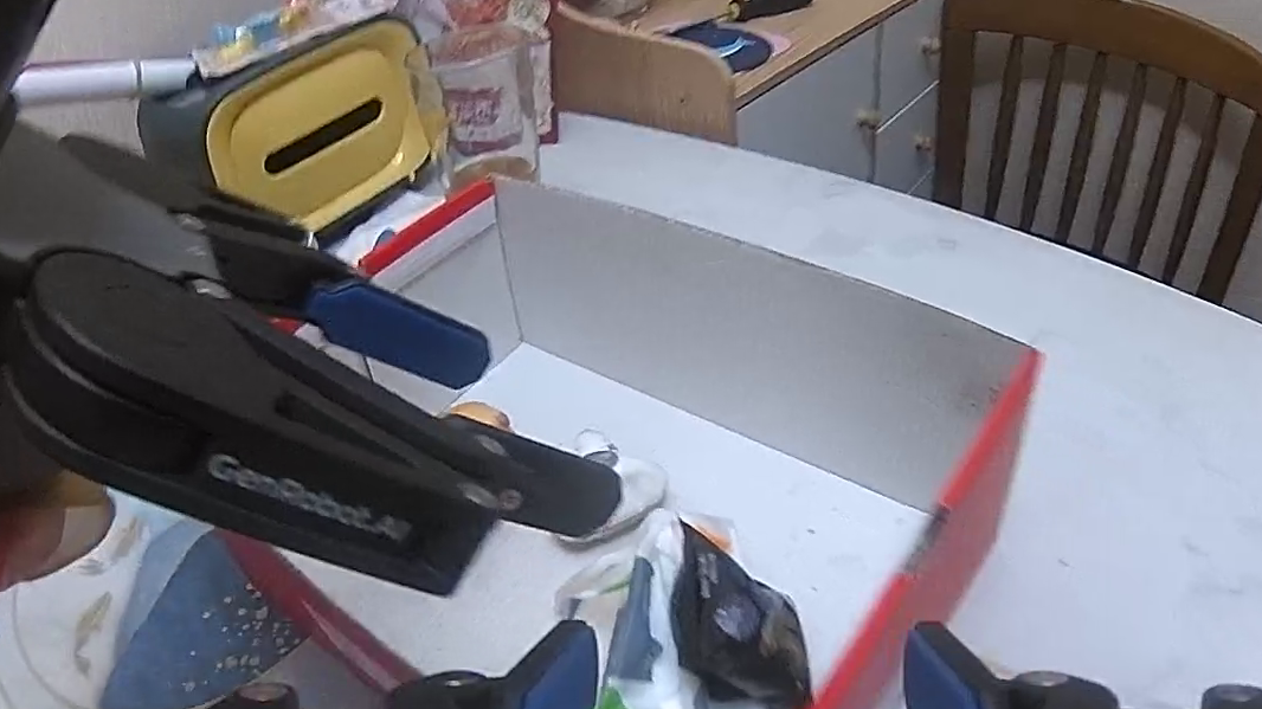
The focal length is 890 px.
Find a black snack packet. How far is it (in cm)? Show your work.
Position in the image: (736, 632)
Edge pixels: (698, 678), (767, 586)
Apparent size = sqrt((767 - 698)^2 + (678 - 586)^2) = 115 px
Actual size: about 3.9 cm
Distance from the camera = focal length * actual size / apparent size = 890 * 3.9 / 115 = 30.2 cm
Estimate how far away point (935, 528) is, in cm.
25.5
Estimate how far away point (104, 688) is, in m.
0.318
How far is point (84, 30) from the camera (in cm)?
46.7
